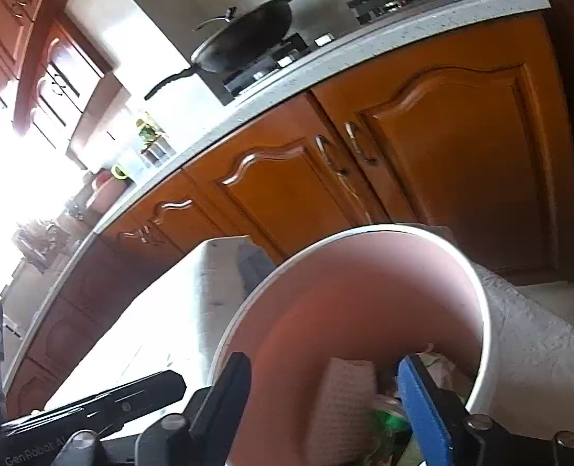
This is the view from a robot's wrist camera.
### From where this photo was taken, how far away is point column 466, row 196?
61.0 centimeters

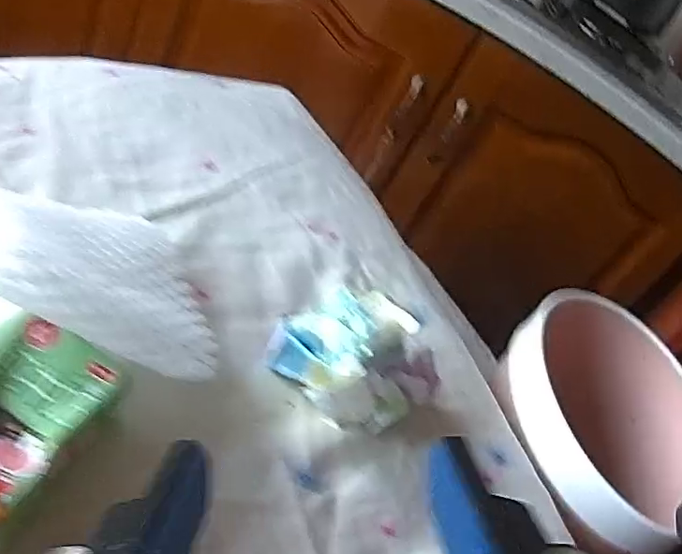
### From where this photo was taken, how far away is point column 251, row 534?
21.0 centimeters

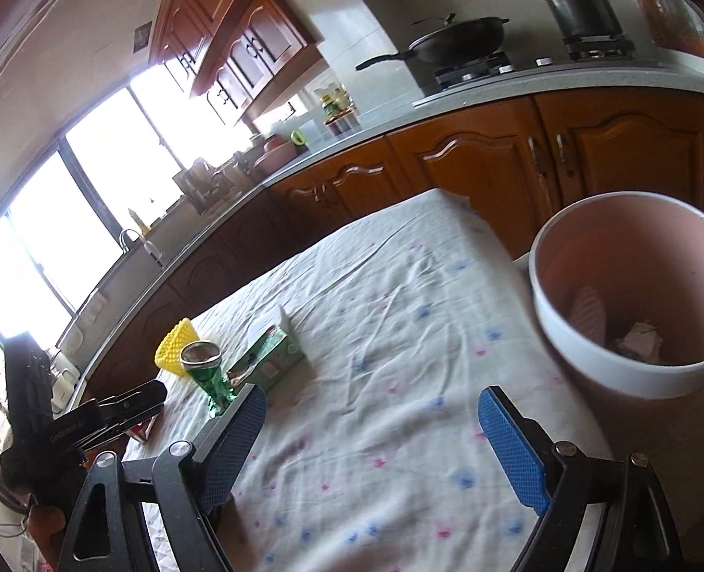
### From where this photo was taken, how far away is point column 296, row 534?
14.9 centimeters

